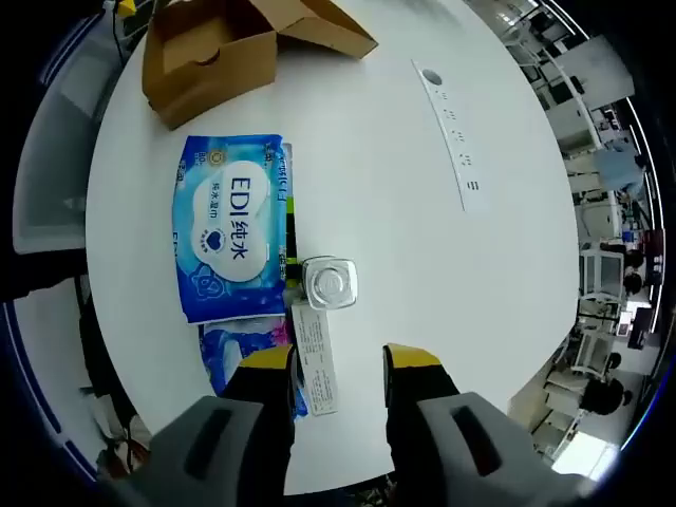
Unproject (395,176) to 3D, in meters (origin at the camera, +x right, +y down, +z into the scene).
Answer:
(0.068, -0.088, 0.255)

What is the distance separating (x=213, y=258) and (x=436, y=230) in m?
0.25

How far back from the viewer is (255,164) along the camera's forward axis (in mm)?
185

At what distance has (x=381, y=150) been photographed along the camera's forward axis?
0.827 feet

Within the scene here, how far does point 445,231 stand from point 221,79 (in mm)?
333

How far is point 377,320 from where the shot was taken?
0.25 meters

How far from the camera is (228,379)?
152mm

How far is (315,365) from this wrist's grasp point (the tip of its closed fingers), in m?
0.07

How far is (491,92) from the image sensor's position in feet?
1.04

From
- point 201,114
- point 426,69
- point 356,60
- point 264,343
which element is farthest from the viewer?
point 426,69

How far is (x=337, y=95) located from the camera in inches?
9.54

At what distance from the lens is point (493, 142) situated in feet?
0.99

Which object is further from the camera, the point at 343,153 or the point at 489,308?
the point at 489,308

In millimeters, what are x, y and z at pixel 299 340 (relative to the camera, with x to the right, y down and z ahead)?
(-32, 73, 166)

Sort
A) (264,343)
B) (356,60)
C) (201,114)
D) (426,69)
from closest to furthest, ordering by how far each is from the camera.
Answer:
1. (264,343)
2. (201,114)
3. (356,60)
4. (426,69)

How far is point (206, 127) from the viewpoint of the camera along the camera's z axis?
20.8cm

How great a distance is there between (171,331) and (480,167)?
0.49 m

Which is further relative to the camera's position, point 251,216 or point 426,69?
point 426,69

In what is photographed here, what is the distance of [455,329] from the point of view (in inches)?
10.64

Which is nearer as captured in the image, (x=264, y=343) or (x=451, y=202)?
(x=264, y=343)

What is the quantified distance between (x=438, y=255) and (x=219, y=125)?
1.051 ft

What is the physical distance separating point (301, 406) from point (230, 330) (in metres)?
0.11

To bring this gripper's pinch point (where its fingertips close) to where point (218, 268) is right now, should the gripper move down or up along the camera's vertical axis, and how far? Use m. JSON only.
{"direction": "up", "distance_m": 0.039}

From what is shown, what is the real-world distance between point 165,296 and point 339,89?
339mm

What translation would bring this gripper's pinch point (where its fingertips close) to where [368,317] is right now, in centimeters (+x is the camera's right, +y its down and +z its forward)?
(2.2, 2.2, 11.6)

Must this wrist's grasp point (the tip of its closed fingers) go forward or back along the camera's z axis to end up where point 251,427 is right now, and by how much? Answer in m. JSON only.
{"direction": "back", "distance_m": 0.082}

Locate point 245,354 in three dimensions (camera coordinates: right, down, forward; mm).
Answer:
(-80, 90, 164)
